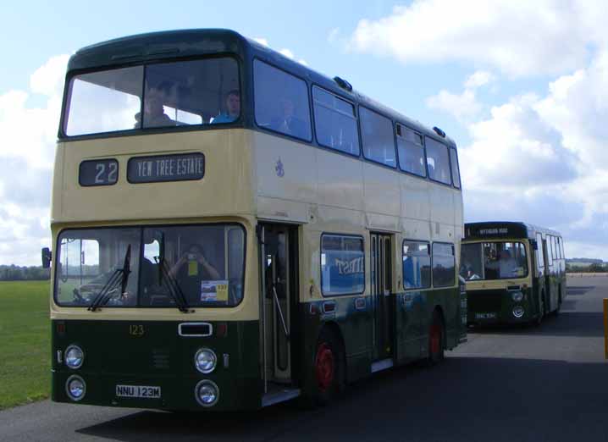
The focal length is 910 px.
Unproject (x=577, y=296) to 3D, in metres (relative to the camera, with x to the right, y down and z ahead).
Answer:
(15.24, 4.23, 50.50)

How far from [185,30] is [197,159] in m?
1.47

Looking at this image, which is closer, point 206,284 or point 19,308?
point 206,284

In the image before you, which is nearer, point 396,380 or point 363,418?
point 363,418

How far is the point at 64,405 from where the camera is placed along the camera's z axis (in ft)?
40.6

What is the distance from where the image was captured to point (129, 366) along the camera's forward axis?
982 centimetres

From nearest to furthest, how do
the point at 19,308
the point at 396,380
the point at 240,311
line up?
1. the point at 240,311
2. the point at 396,380
3. the point at 19,308

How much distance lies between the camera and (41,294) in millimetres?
72938

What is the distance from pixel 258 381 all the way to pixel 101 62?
13.3ft

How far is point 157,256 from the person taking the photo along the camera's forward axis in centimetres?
981

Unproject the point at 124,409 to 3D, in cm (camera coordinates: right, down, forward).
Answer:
(-236, 248, 1191)

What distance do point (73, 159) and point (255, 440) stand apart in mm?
3781

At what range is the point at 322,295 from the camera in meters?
11.6

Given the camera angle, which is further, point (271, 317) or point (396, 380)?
point (396, 380)

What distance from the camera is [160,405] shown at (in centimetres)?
959

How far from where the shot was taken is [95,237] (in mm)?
10125

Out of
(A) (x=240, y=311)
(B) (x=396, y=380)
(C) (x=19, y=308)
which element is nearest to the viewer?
(A) (x=240, y=311)

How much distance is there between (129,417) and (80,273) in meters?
2.20

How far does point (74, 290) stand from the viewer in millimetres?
10180

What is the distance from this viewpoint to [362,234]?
13.3 metres

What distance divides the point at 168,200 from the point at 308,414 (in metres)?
3.39

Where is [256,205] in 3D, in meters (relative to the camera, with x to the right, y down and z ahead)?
(-0.52, -0.17, 9.81)

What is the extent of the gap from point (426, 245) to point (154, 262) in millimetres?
7688
